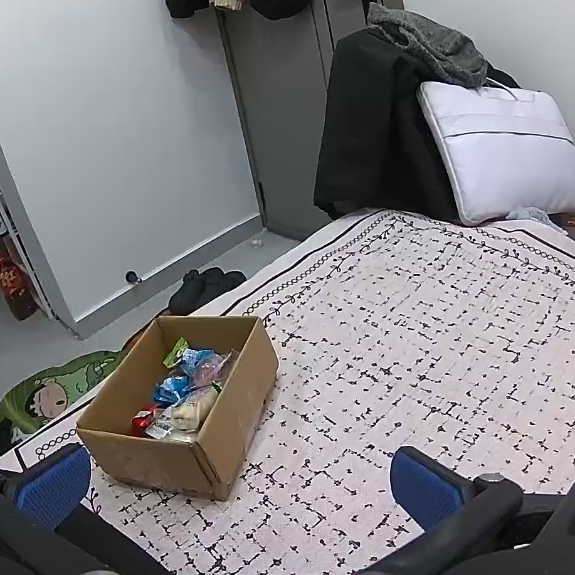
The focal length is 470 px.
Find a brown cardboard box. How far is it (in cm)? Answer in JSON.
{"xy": [206, 466], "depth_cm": 42.5}
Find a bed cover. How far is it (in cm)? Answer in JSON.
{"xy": [502, 348], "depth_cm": 51.9}
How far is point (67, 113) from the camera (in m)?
1.297
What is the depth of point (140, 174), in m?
1.545
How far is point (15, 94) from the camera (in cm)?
116.5
